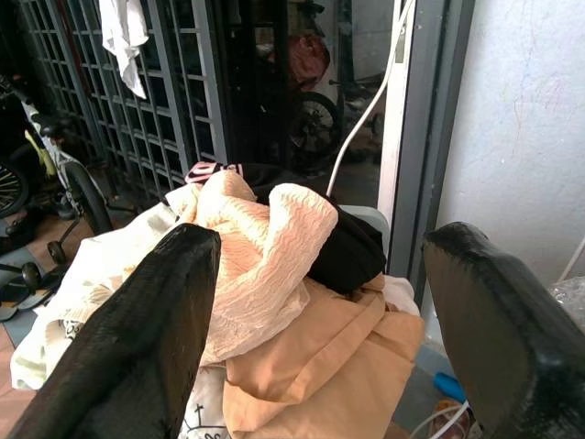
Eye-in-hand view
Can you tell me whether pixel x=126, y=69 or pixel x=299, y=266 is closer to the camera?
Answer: Pixel x=299, y=266
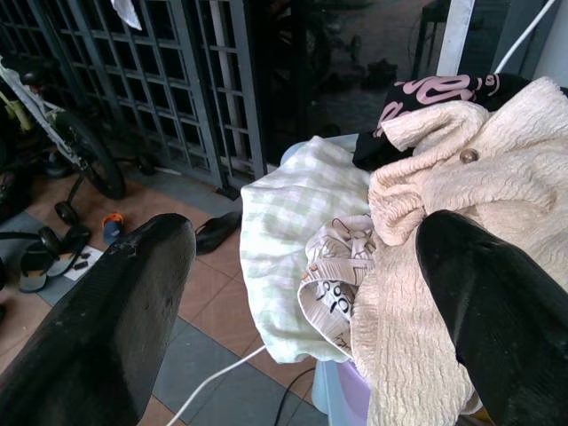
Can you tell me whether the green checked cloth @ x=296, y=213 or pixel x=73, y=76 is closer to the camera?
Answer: The green checked cloth @ x=296, y=213
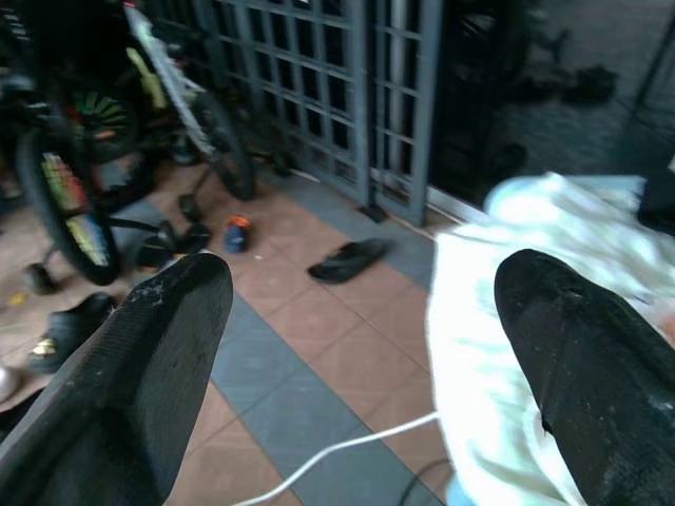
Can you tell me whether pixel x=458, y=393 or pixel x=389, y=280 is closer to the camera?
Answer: Pixel x=458, y=393
